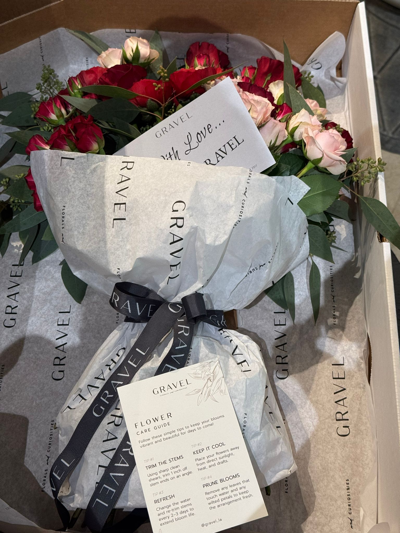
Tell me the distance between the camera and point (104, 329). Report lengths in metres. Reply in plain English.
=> The distance between the lens and point (104, 329) is 0.61 m.
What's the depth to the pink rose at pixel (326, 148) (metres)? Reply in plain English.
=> By my estimate, the pink rose at pixel (326, 148) is 0.51 m from the camera.
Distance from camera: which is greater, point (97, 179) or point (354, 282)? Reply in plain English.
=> Seen from the camera, of point (97, 179) and point (354, 282) the further one is point (354, 282).
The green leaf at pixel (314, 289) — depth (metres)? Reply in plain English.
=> Looking through the camera, the green leaf at pixel (314, 289) is about 0.59 m away.
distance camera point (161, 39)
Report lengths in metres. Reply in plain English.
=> The camera depth at point (161, 39) is 0.65 m.
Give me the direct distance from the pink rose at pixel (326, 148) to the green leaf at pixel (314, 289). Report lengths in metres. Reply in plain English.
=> Between the pink rose at pixel (326, 148) and the green leaf at pixel (314, 289), the distance is 0.15 m.
